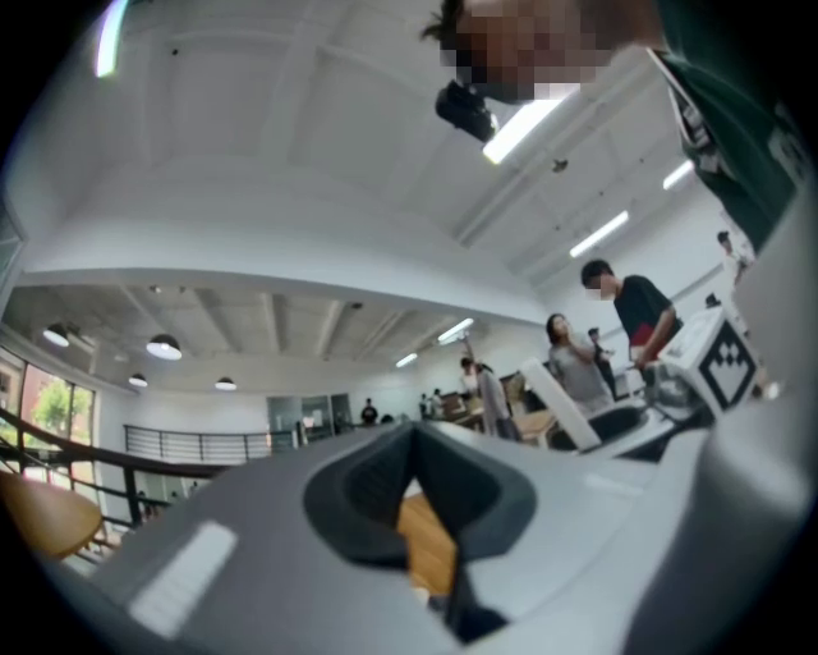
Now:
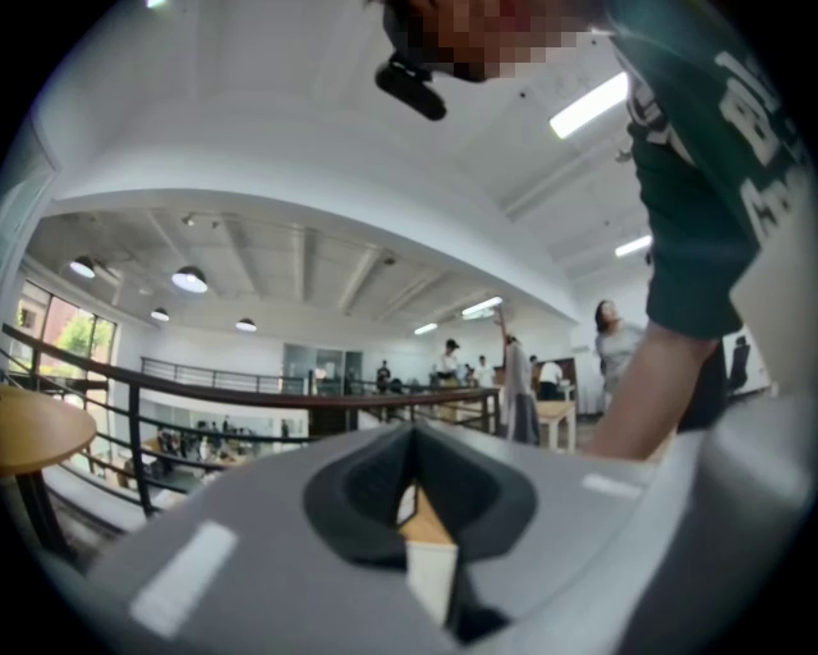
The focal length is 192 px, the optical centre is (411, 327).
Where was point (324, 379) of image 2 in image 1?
[312, 427]
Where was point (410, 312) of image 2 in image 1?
[388, 347]
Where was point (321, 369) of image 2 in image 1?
[308, 417]
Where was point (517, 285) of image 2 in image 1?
[480, 309]
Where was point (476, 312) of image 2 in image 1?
[451, 336]
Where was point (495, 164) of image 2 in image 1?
[441, 197]
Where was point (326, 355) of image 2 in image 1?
[311, 402]
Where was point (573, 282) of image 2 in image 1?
[537, 288]
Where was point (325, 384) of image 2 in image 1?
[315, 433]
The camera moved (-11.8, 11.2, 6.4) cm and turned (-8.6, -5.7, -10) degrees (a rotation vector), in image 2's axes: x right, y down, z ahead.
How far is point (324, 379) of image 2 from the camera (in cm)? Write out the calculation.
Same point in image 1: (312, 427)
Lens distortion: too large to triangulate
Depth ≈ 615.2 cm
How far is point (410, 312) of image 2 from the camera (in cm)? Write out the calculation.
Same point in image 1: (388, 347)
Lens distortion: small
Without the rotation = (388, 347) rotated by (8.6, 5.7, 10) degrees = (407, 316)
Disparity in y = 316 − 312 = 4 px, too small to triangulate
Depth ≈ 670.1 cm
